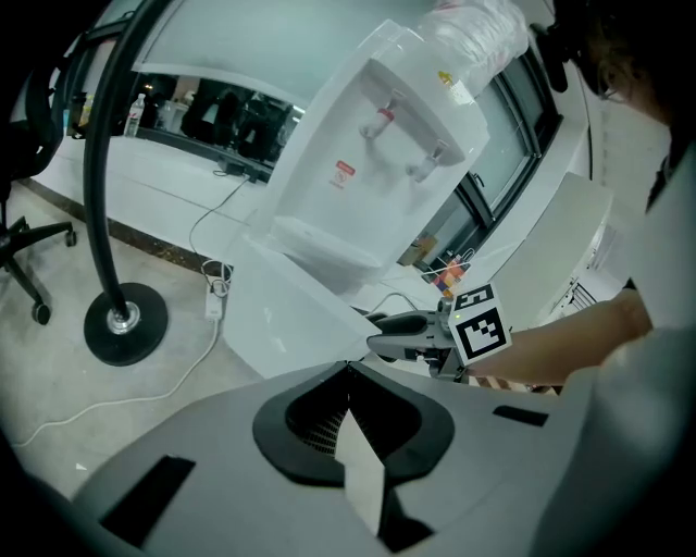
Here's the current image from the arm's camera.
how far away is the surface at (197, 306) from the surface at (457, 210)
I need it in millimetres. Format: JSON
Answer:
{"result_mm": 1722}
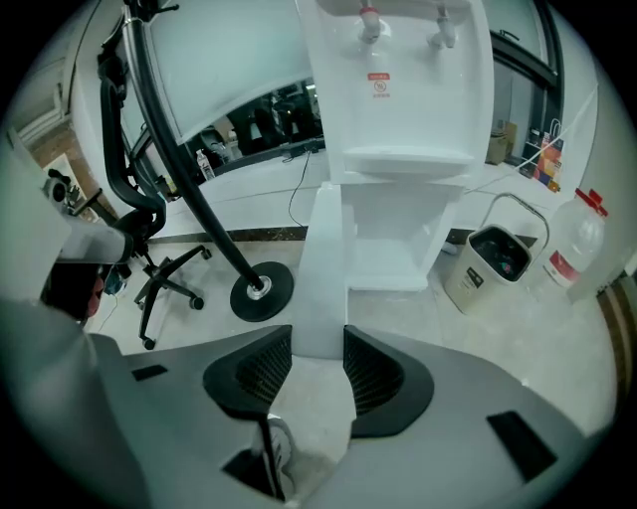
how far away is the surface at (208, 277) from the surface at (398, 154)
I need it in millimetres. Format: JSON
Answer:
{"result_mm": 969}
